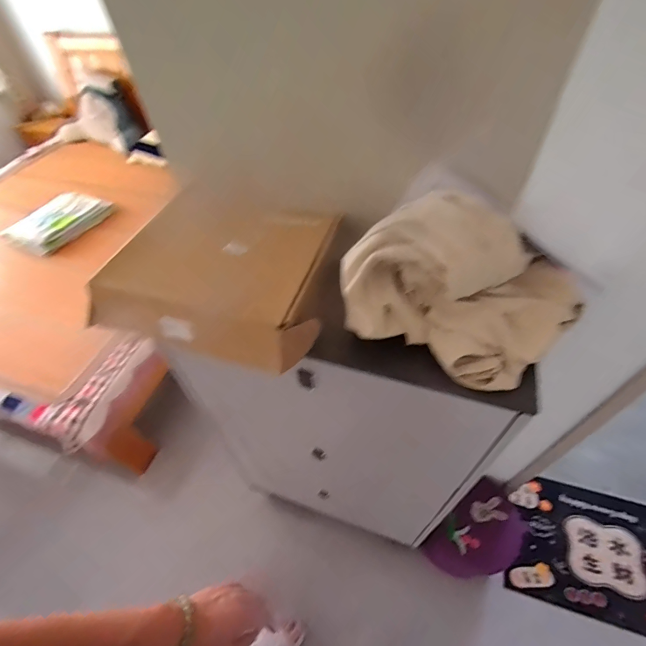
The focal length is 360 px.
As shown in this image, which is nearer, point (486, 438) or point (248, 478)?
point (486, 438)

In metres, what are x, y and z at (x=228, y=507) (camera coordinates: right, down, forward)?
(-0.424, 0.826, 1.609)

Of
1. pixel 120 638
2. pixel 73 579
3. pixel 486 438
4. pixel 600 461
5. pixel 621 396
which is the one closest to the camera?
pixel 120 638

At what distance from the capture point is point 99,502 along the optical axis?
152.0 centimetres

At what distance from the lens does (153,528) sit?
155.5cm

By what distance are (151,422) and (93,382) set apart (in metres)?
0.30

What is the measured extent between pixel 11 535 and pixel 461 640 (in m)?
1.98

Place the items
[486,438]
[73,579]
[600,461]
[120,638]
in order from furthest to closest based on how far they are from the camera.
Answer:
[600,461] > [73,579] > [486,438] > [120,638]

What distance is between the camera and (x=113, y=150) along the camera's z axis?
7.471ft

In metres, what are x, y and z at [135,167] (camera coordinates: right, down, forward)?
(-1.146, -0.952, 2.193)

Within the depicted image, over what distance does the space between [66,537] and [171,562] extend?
445 mm

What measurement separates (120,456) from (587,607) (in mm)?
1841

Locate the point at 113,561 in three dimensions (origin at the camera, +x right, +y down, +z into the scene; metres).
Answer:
(-0.871, 0.993, 1.491)

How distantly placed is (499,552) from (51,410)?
1.60m

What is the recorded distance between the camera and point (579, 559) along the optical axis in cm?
131.0

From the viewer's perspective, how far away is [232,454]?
1.60 m

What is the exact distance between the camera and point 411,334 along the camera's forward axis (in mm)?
491

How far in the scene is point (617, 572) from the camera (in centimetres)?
126.9

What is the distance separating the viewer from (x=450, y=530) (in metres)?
1.16

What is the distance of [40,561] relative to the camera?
4.754 feet

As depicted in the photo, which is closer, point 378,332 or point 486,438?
point 378,332

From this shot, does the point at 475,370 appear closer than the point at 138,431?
Yes

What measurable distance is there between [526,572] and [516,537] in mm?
297
